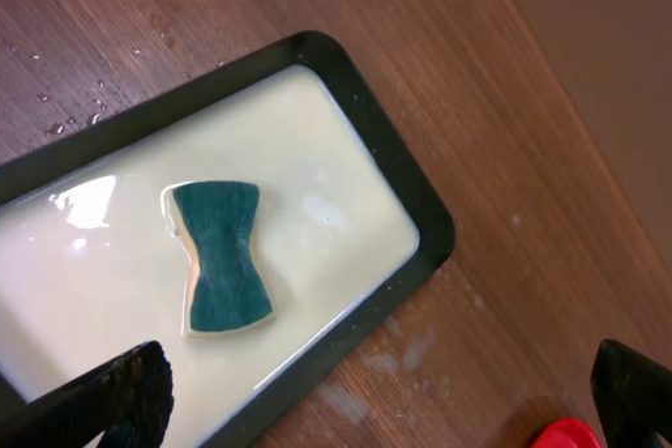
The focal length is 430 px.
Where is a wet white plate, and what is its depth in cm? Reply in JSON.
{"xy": [77, 263], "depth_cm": 23.7}
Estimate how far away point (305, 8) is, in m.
0.34
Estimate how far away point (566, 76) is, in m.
0.46
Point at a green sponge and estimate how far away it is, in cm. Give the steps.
Location: (229, 303)
Endpoints: (214, 181), (232, 329)
Apparent size = √((232 − 214)² + (329 − 181)²) = 149 px
Actual size ≈ 8.6 cm
Depth = focal length × actual size ÷ apparent size = 430 × 8.6 ÷ 149 = 24.8 cm
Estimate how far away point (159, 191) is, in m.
0.26
